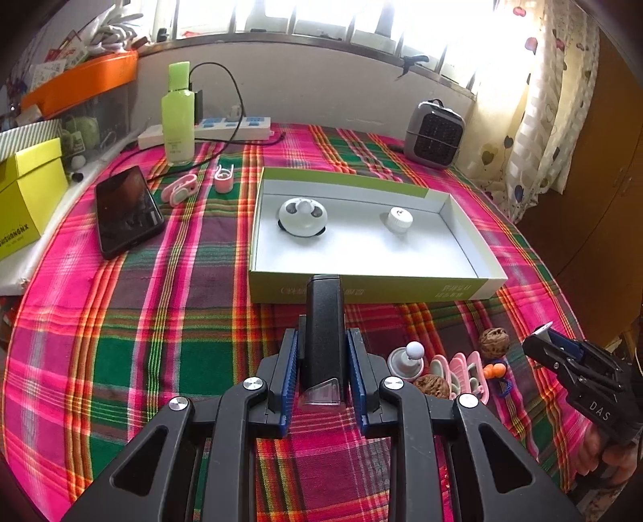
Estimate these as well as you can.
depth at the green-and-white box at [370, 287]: 17.6 cm
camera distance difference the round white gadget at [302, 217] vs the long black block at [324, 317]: 11.1 cm
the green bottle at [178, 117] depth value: 23.9 cm
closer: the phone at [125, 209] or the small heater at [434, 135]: the phone
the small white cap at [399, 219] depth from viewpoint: 24.7 cm
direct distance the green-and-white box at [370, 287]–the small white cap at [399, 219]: 10.8 cm
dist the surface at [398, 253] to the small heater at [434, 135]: 32.6 cm
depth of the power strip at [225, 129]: 34.8 cm
